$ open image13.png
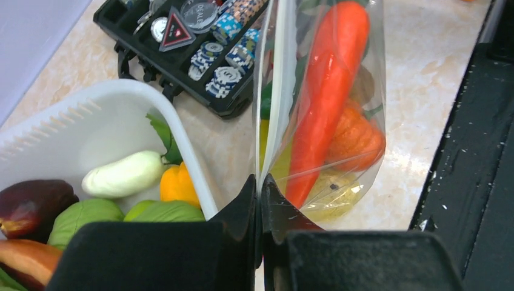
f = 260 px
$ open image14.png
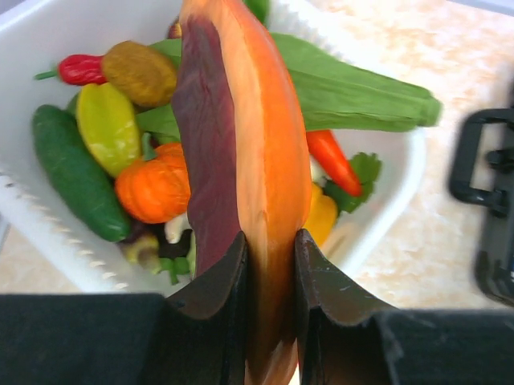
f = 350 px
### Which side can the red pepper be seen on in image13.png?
Right

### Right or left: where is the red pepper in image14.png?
Left

